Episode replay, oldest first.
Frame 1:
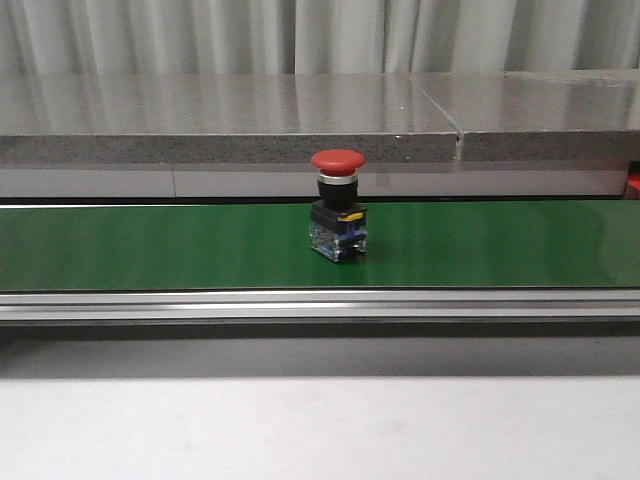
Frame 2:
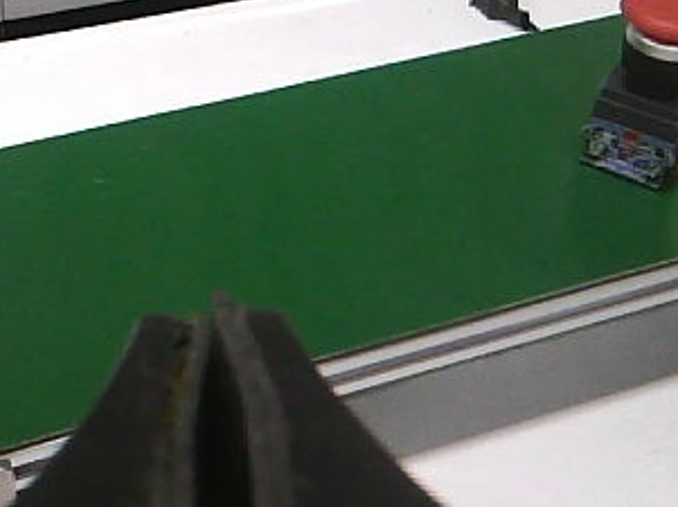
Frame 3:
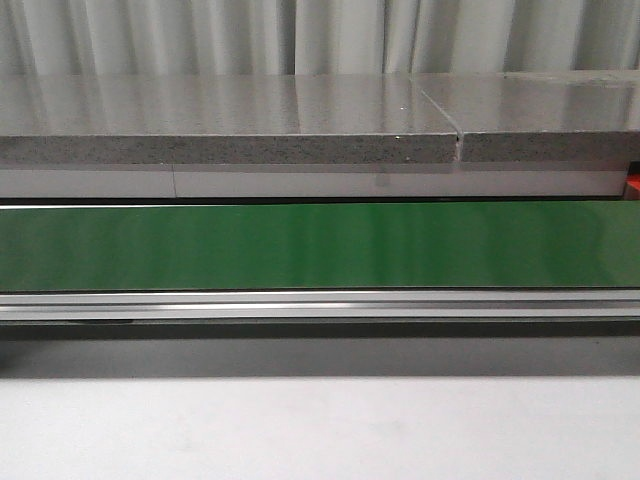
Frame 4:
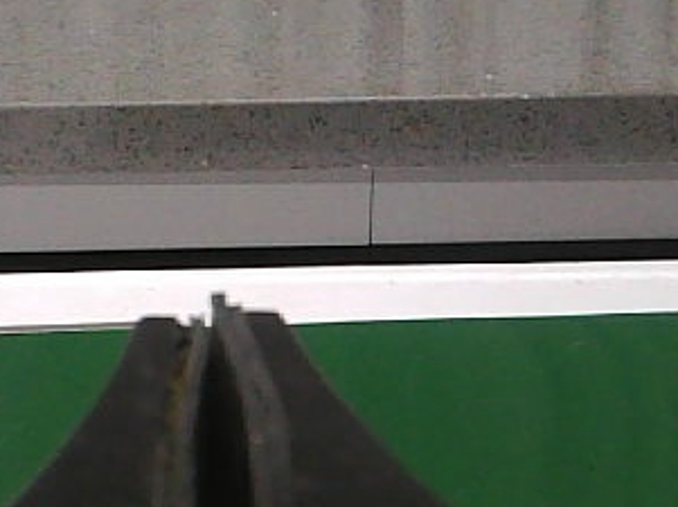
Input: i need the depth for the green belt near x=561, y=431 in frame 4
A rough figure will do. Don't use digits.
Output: Thirty-six centimetres
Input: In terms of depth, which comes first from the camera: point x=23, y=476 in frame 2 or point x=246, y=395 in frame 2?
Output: Point x=246, y=395 in frame 2
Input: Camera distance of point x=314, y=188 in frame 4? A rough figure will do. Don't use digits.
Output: Sixty centimetres
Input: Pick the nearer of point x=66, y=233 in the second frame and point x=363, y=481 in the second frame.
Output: Point x=363, y=481 in the second frame
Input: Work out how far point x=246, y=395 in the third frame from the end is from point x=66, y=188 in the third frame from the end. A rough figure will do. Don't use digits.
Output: Thirty-six centimetres
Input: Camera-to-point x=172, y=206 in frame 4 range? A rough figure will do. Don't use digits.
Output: Sixty centimetres
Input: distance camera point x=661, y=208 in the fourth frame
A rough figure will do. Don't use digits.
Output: Sixty-three centimetres
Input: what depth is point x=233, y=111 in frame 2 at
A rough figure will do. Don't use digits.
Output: Forty-eight centimetres
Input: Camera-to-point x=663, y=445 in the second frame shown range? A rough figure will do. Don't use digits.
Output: Forty-six centimetres
